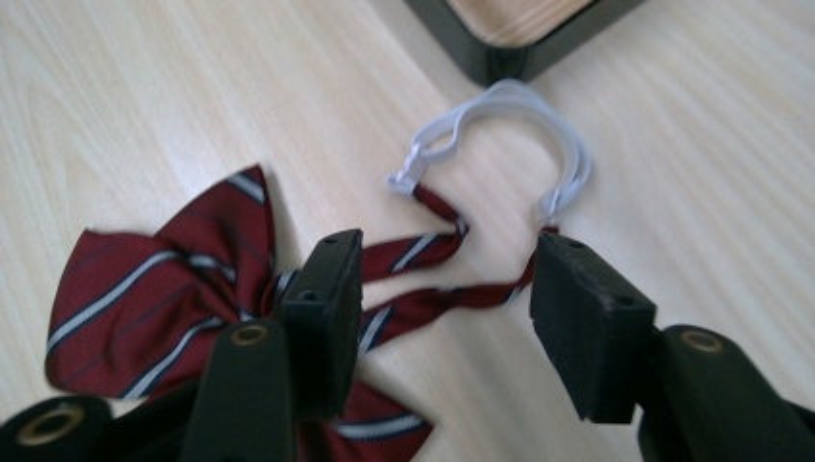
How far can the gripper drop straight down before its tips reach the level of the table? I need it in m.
0.051

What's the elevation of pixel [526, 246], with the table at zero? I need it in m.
0.000

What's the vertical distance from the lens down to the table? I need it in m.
0.163

